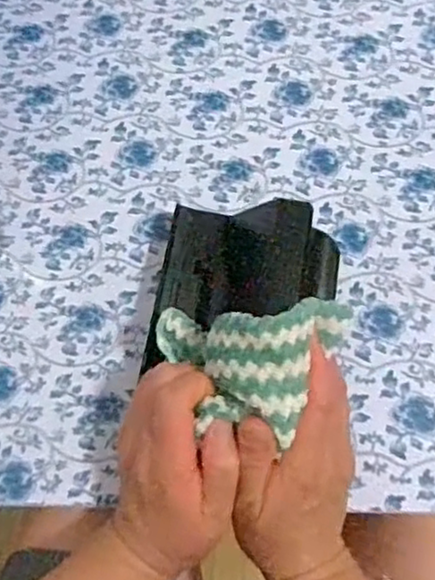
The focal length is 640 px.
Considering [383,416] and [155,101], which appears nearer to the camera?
[383,416]

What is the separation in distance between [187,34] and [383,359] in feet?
0.95

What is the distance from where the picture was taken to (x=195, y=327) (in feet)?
1.26

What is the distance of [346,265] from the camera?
0.45m

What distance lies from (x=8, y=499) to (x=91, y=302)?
13.2 centimetres

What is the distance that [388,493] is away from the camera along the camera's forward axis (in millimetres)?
420

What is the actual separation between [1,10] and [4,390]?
0.31 meters

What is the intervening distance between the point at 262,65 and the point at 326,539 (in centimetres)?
33.3

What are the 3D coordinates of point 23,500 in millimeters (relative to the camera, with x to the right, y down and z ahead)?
(-121, 129, 411)

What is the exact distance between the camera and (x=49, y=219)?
0.46 m

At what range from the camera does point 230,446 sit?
0.35m

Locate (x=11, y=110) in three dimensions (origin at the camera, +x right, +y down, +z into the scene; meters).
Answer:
(-0.160, -0.139, 0.474)

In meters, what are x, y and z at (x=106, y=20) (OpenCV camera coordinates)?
(-0.091, -0.223, 0.500)

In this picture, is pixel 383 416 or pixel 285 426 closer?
pixel 285 426

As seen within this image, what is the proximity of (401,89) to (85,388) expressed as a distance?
32.1cm

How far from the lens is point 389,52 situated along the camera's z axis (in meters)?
0.50

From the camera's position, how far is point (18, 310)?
1.439ft

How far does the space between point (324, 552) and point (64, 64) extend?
38.4 centimetres

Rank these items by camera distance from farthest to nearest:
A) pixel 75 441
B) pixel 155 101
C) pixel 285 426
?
1. pixel 155 101
2. pixel 75 441
3. pixel 285 426

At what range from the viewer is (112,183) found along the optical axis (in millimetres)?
462

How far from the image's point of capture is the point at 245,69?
490 mm

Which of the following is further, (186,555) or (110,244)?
(110,244)

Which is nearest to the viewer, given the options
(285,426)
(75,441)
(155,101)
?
(285,426)
